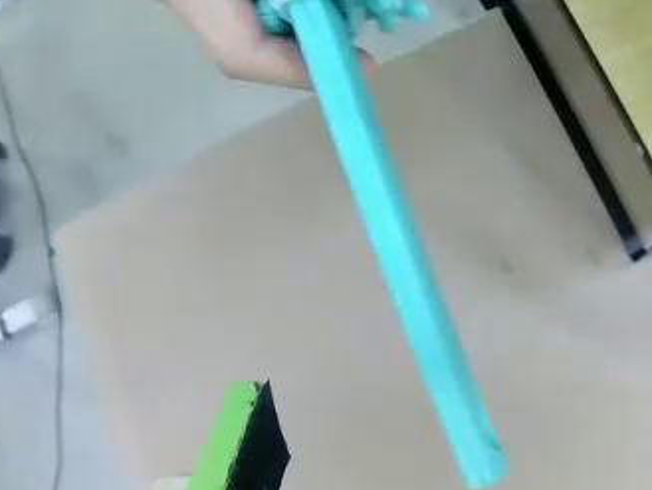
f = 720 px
the surface at x=106, y=125 behind the surface at x=218, y=373 (depth) (cm): 115.5
measured depth of the surface at x=66, y=18 (cm): 175.7
estimated 3D distance, the surface at x=314, y=50 to the surface at x=218, y=373 (cm): 36.3
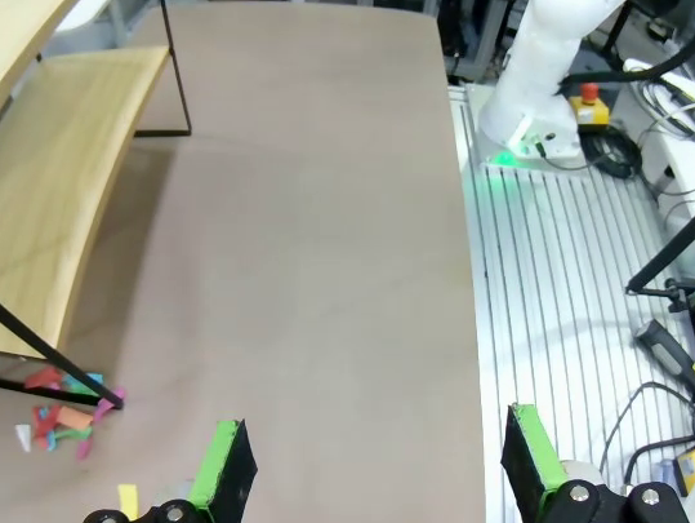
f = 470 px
the surface at x=457, y=118 behind the surface at x=111, y=243 (depth) (cm): 36.3
measured depth of the surface at x=414, y=293 (cm): 55.2
estimated 3D distance, the surface at x=414, y=293 to the surface at x=433, y=434 (cm): 16.7
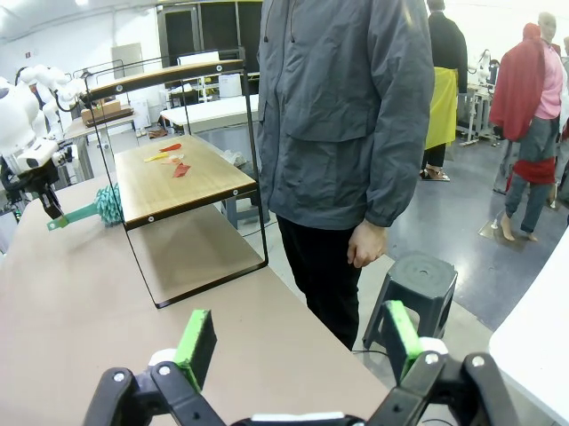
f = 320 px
the surface at x=511, y=136 behind the surface at x=451, y=383 (depth) (cm): 147.6
measured depth of the surface at x=498, y=236 (cm): 190.4
estimated 3D distance, the surface at x=451, y=383 to the surface at x=511, y=136 (cm): 207.0
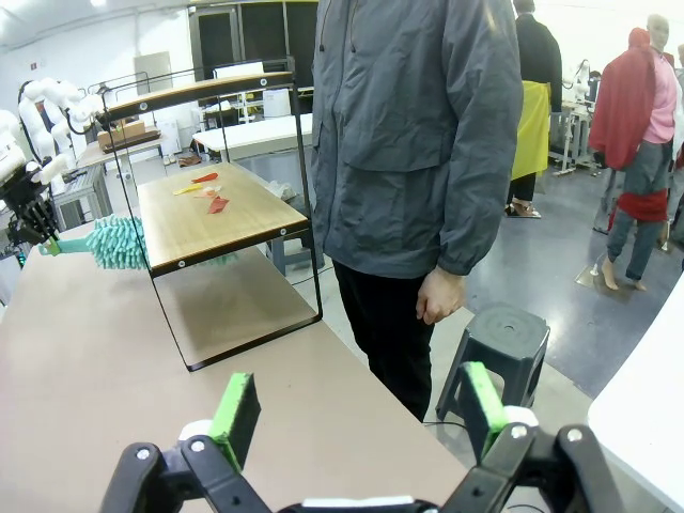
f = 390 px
the surface at x=422, y=263 behind the surface at x=511, y=469 (depth) (cm): 59.6
measured depth of the surface at x=357, y=382 (cm): 45.5
estimated 3D distance, the surface at x=511, y=469 to the surface at x=616, y=14 (cm): 585.0
